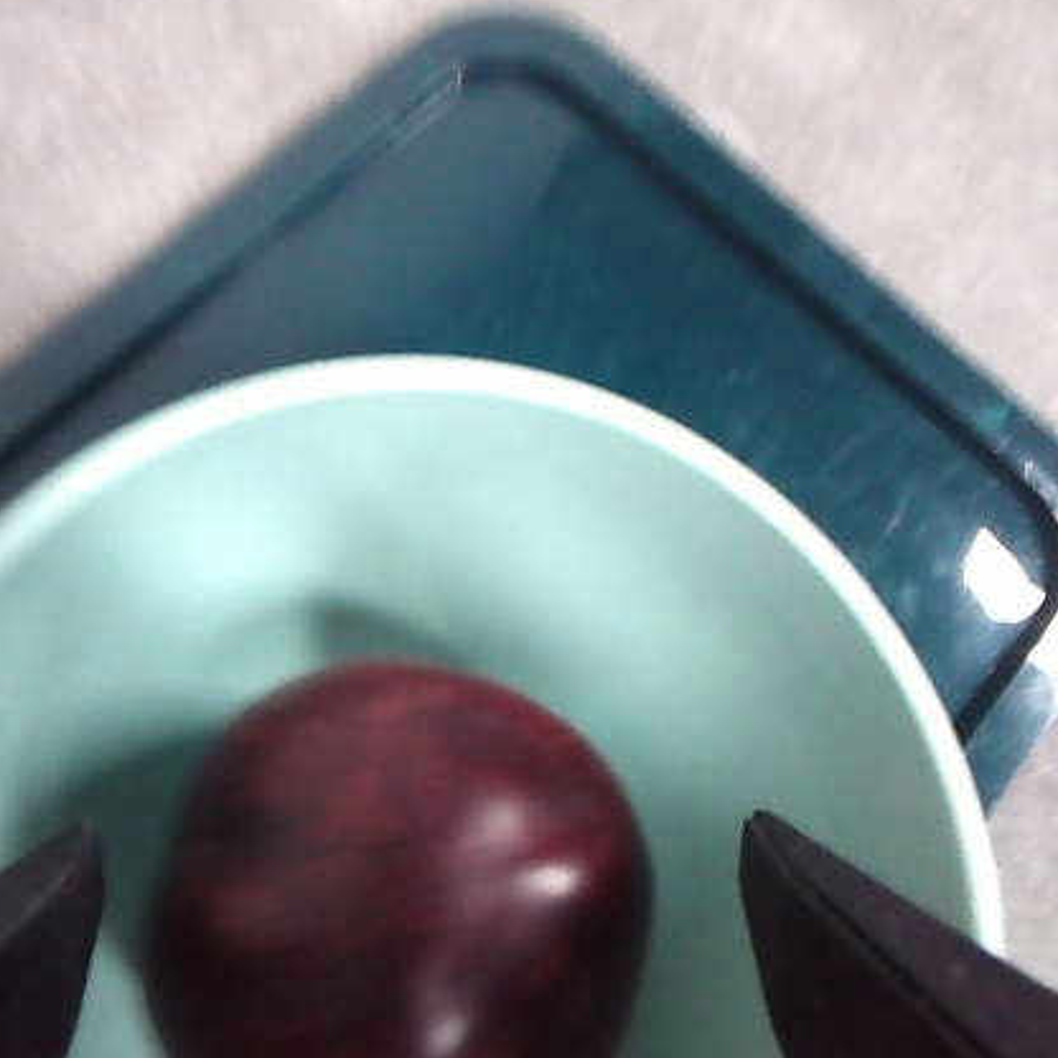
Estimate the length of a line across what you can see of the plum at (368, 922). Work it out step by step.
Actual span: about 5.2 cm
Edge pixels: (168, 858), (628, 1005)
Apparent span = sqrt((628 - 168)^2 + (1005 - 858)^2) = 483 px
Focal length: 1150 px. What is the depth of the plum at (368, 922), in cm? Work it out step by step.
Distance from the camera = focal length * actual span / apparent span = 1150 * 5.2 / 483 = 12.4 cm
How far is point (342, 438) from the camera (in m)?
0.145
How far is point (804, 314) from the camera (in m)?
0.217
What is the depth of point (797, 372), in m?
0.213
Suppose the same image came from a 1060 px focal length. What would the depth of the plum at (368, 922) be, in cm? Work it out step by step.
Distance from the camera = focal length * actual span / apparent span = 1060 * 5.2 / 483 = 11.4 cm
